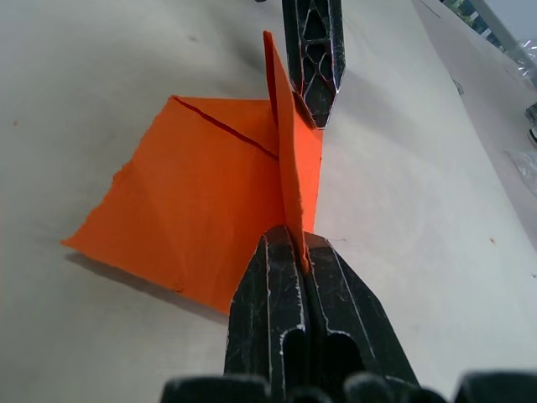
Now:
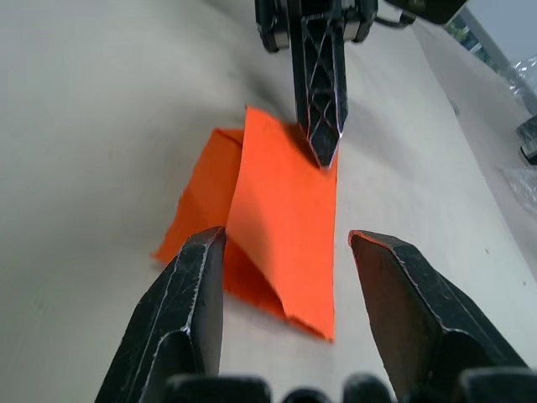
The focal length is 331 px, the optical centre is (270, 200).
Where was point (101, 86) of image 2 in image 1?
[17, 40]
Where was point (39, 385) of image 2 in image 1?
out of view
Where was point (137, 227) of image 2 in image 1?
[47, 209]
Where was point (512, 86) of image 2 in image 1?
[520, 67]
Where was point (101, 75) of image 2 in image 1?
[19, 26]
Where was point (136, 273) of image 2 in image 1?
[38, 266]
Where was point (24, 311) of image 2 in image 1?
out of view
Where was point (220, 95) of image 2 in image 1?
[179, 59]
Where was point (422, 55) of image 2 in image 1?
[423, 32]
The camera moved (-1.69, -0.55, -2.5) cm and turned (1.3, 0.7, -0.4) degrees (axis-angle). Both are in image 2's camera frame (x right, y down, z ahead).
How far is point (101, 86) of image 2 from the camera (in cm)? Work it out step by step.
Same point in image 1: (17, 40)
Lens distortion: too large to triangulate
Depth ≈ 13.7 cm
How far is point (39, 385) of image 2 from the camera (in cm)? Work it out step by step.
Same point in image 1: out of view, so can't triangulate
Depth ≈ 8.1 cm
